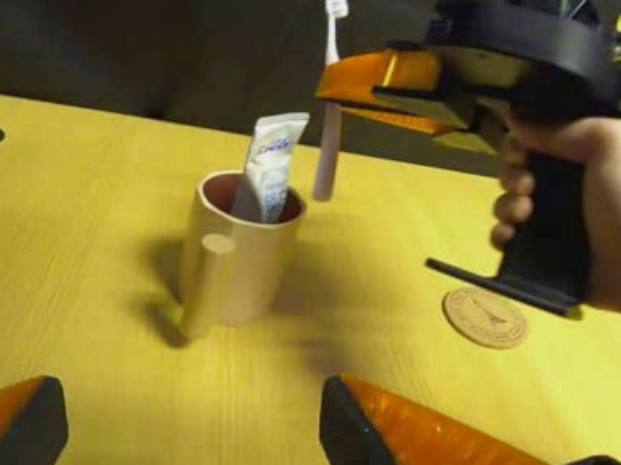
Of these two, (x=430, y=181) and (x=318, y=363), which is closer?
(x=318, y=363)

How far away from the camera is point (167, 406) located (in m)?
0.286

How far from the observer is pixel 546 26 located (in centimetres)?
15.1

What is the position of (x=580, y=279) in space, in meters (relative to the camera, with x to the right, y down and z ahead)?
(0.108, 0.024, 0.184)

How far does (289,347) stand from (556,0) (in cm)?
29.4

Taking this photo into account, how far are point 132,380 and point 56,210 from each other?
0.209m

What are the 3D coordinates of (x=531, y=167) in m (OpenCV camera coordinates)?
(0.096, -0.028, 0.206)

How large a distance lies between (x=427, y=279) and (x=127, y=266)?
0.272 meters

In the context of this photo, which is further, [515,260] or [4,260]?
[4,260]

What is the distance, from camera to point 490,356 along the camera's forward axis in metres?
0.405

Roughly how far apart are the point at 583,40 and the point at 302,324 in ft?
0.977

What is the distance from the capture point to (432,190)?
26.08 inches

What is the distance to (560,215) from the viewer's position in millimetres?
193

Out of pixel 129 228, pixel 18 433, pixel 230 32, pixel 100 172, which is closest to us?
pixel 18 433

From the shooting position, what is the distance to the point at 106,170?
1.627ft

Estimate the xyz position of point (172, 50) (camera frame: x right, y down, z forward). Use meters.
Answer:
(-0.158, -0.243, 0.553)

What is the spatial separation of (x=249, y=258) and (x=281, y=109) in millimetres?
362

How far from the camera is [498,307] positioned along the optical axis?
46.8 cm

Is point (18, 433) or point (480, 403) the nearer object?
point (18, 433)

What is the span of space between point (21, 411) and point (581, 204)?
0.207 m

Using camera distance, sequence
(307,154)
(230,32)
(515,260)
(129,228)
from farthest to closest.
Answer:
(307,154) → (230,32) → (129,228) → (515,260)

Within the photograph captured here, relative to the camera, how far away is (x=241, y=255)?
0.326 metres

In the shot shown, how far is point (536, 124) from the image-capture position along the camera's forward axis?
18.7 centimetres
